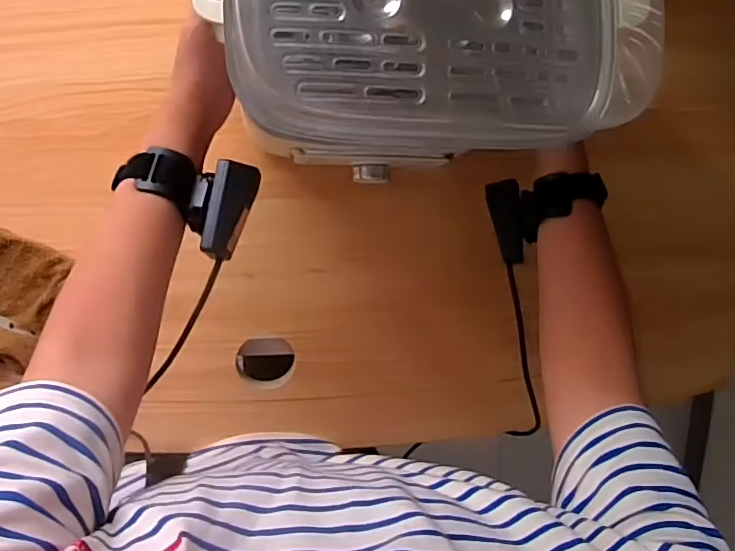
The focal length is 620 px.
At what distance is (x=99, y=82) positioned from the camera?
52.5cm

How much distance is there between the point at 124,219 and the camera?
38.3 cm

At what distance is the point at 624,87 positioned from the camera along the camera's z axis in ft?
1.102

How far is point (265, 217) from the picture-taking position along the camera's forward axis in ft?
1.880

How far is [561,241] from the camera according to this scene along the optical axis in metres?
0.466

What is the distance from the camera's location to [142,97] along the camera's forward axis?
1.774 feet

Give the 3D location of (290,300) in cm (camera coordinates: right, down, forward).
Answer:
(-7.6, 2.5, 60.6)

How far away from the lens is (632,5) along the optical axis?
32.2 centimetres

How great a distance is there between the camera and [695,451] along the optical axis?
1.572 m

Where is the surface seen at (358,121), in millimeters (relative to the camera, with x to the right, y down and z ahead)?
(-4, -82, 323)

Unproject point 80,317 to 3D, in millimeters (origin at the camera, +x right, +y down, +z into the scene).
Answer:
(-173, 29, 346)

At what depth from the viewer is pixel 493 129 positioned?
0.337 m
